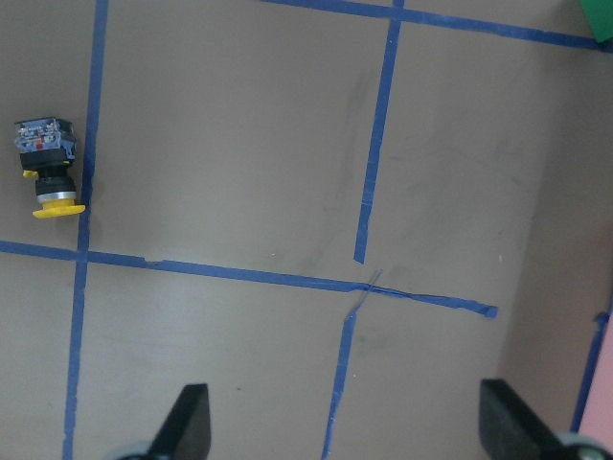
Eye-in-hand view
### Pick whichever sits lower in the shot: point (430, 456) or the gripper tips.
Point (430, 456).

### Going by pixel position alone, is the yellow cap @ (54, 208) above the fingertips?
Yes.

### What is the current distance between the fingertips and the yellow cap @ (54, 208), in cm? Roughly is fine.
30cm.

